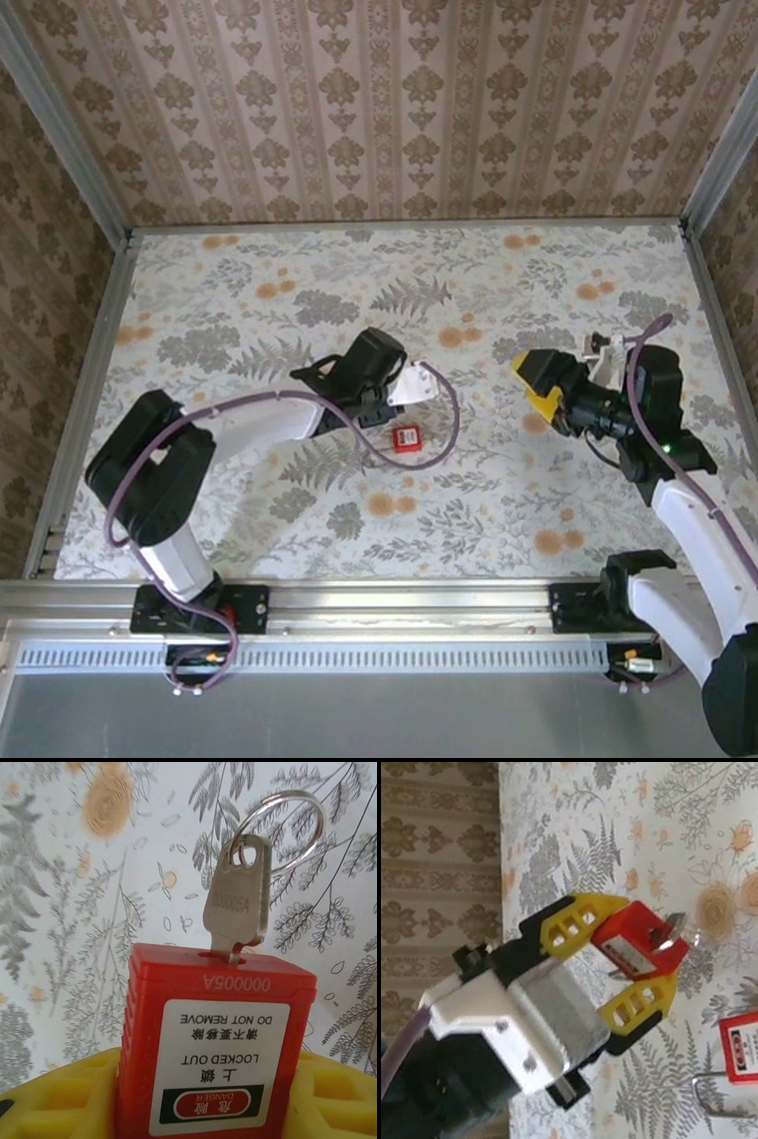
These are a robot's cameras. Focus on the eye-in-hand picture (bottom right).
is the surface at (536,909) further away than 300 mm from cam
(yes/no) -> yes
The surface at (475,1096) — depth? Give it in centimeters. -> around 28.1 cm
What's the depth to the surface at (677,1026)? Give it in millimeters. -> around 404 mm
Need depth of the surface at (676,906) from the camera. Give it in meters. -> around 0.403 m
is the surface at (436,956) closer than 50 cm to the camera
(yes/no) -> no
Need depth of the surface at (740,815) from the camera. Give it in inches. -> around 13.2 in
